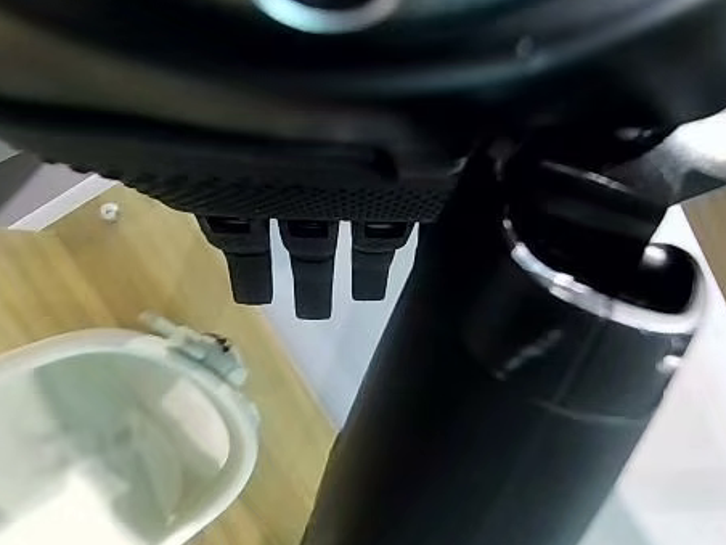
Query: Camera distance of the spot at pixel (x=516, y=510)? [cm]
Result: approximately 6.1 cm
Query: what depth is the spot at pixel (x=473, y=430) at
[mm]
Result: approximately 59 mm
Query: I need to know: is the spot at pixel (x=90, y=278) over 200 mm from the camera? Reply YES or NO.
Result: YES
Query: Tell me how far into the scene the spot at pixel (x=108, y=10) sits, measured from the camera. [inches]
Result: approximately 1.8 in
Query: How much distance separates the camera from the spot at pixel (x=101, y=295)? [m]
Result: approximately 0.292 m
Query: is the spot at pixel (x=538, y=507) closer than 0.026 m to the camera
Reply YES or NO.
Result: NO
